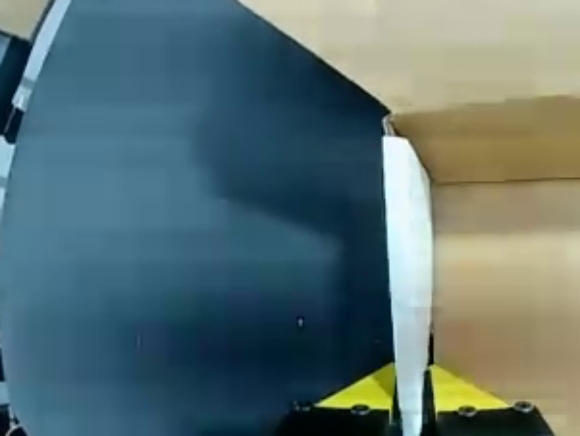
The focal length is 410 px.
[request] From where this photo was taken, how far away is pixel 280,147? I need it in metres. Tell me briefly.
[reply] The camera sees pixel 280,147 at a depth of 0.15 m.
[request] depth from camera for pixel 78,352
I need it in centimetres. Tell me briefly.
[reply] Pixel 78,352 appears at a camera distance of 23 cm.
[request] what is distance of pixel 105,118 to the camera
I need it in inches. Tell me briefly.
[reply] The z-distance from the camera to pixel 105,118 is 10 in.
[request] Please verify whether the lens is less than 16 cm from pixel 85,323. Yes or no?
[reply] No.
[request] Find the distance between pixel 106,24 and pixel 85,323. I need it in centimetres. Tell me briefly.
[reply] Pixel 106,24 and pixel 85,323 are 24 cm apart.
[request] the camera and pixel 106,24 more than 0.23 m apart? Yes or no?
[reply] Yes.
